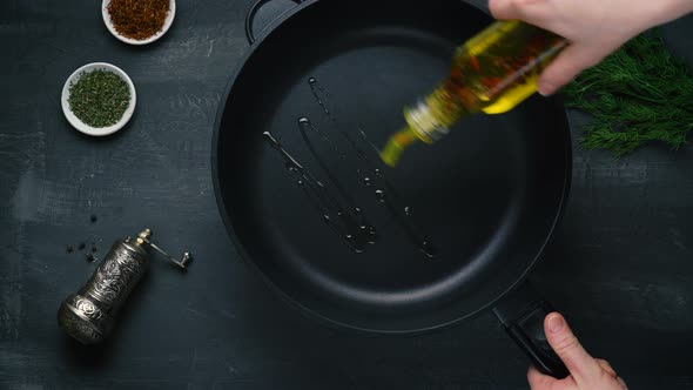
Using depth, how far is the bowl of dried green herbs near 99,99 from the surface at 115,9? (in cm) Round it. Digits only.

8

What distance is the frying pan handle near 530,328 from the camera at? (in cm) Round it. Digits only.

73

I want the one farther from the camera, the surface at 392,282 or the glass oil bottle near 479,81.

surface at 392,282

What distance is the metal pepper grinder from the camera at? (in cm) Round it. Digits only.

81

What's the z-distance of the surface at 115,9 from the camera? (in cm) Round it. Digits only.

84

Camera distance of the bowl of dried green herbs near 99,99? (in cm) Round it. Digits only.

84

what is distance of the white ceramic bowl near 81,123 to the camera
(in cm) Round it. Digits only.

84

